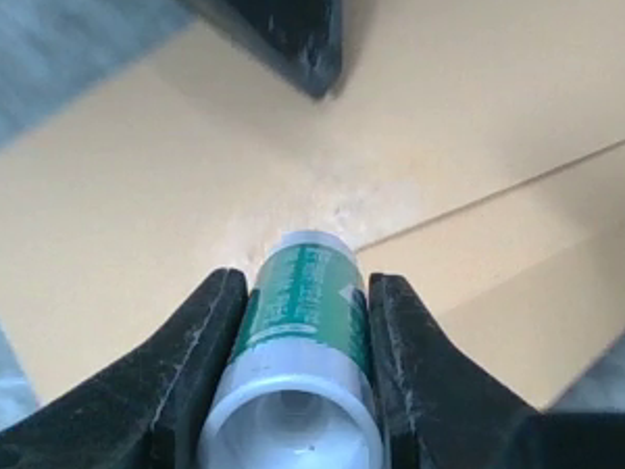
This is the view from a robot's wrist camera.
Looking through the camera, the point at (169, 130) is about 276 millimeters away.
Between the point at (236, 21) and the point at (178, 36), the lens is nearest to the point at (236, 21).
The distance from the camera to the point at (607, 257) is 246 millimeters.
Measured point to point, the point at (367, 174) and the point at (607, 257) are 71 millimeters apart.
The point at (367, 174) lies at roughly 261 millimeters from the camera.
The point at (376, 265) appears at a camera distance of 263 millimeters.
Relative to the camera, the point at (107, 151) sits at a depth of 282 millimeters.
